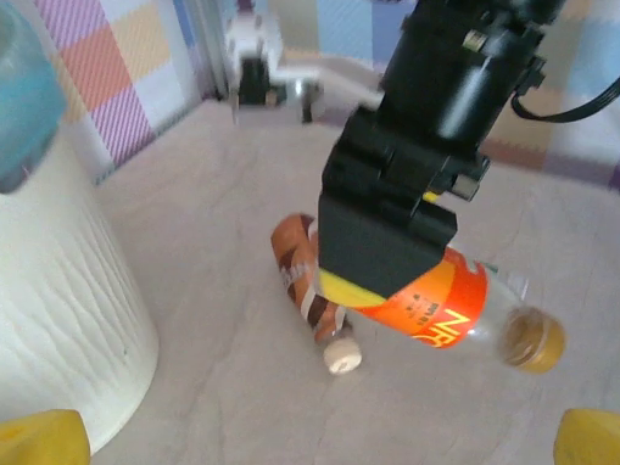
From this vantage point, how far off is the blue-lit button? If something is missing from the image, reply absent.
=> absent
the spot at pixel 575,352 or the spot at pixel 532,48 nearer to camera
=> the spot at pixel 532,48
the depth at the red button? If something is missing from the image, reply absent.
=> absent
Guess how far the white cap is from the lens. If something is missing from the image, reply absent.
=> 41.3 centimeters
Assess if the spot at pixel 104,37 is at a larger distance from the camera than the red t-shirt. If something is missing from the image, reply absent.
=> absent
